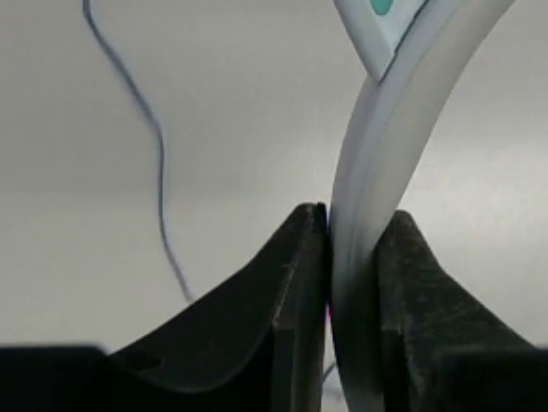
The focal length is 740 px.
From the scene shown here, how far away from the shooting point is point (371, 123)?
0.387 ft

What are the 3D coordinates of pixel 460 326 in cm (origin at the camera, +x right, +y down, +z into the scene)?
(2.2, 1.4, 8.5)

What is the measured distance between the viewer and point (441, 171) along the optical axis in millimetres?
498

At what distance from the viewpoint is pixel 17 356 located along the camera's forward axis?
3.7 centimetres

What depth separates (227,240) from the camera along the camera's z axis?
47.9 centimetres

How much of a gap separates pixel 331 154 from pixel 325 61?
66 mm

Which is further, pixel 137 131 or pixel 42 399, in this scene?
pixel 137 131

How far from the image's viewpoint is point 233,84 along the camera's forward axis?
49.9 centimetres

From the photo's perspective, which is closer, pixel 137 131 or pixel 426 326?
pixel 426 326

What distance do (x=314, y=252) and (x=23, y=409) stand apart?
0.087 m

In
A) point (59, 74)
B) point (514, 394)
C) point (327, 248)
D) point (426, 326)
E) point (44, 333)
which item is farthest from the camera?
point (59, 74)

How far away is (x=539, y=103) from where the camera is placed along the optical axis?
1.682 ft

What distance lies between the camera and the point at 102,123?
1.601ft

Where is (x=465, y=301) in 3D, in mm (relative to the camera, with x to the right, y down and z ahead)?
(25, 12, 94)

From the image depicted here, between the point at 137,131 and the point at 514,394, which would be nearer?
the point at 514,394

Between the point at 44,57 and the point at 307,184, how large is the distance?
0.615ft

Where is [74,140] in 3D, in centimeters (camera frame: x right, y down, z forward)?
(-12.3, -4.2, 48.5)

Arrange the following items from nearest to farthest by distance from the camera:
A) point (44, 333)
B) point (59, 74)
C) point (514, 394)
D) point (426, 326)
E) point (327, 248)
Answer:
point (514, 394) → point (426, 326) → point (327, 248) → point (44, 333) → point (59, 74)

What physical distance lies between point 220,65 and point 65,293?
0.568 ft

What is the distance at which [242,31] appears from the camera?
1.664ft

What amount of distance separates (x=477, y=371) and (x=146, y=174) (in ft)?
1.508

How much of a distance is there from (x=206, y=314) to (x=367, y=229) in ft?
0.127

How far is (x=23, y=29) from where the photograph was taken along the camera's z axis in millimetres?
497
